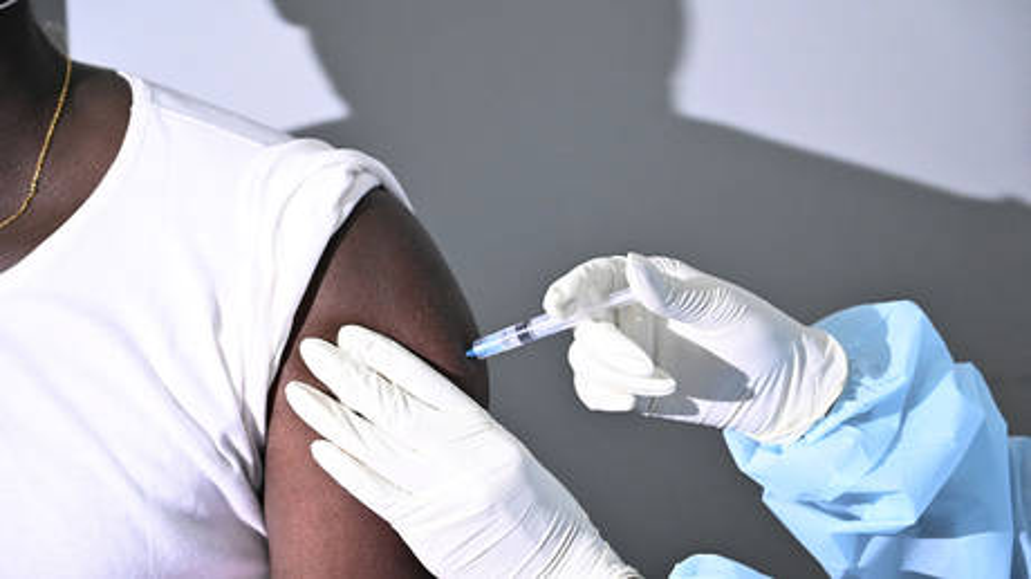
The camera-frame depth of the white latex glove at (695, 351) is 0.947 m.
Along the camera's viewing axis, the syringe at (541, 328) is 0.870 m out.
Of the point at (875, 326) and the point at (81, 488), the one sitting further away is the point at (875, 326).
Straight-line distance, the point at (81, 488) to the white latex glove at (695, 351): 0.333 m.
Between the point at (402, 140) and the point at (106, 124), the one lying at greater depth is the point at (402, 140).
